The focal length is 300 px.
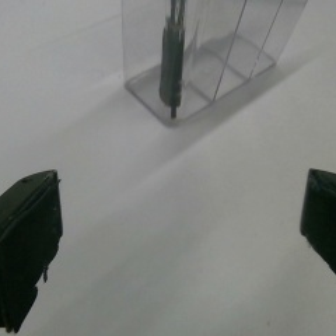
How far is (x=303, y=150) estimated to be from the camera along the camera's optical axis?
22.2 cm

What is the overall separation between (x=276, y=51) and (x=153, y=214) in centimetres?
17.1

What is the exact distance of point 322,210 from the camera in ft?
0.289

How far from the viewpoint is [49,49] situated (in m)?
0.253

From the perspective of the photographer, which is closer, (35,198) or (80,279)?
(35,198)

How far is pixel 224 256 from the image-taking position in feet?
0.571

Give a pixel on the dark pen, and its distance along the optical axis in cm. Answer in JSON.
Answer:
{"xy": [171, 66], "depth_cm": 17.9}

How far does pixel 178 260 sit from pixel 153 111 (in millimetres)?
106

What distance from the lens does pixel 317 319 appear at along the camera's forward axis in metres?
0.162

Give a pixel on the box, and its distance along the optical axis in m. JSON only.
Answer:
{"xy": [214, 56], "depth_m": 0.190}

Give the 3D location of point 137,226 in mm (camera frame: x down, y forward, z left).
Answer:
(34, 178, 18)

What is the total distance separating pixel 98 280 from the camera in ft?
0.525

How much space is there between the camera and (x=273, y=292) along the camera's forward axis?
0.547 feet

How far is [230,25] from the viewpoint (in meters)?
0.177

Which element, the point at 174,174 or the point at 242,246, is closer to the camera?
the point at 242,246

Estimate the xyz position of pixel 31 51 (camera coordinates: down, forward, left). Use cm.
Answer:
(-9.9, 25.0, 11.6)

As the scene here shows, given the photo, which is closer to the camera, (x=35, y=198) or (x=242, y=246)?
(x=35, y=198)

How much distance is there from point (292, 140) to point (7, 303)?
0.691 ft

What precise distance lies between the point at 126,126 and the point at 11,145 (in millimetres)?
79
